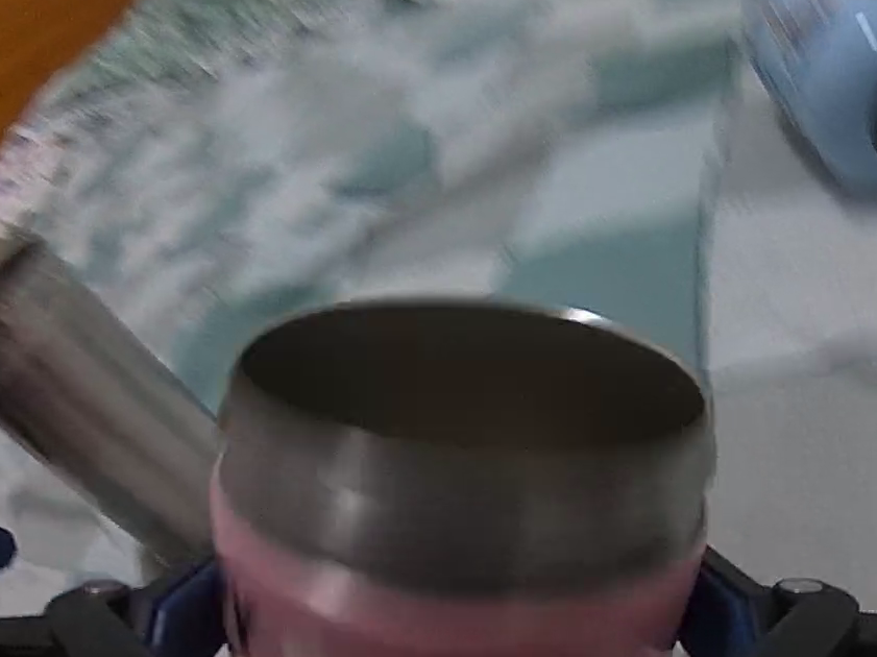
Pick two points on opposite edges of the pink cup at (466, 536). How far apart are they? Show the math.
Actual size ≈ 6.7 cm
Opposite edges: (215, 536), (705, 536)
Size in the image = 705 − 215 = 490 px
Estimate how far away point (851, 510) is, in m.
0.19
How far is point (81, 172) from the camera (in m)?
1.04
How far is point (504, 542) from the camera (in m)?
0.09
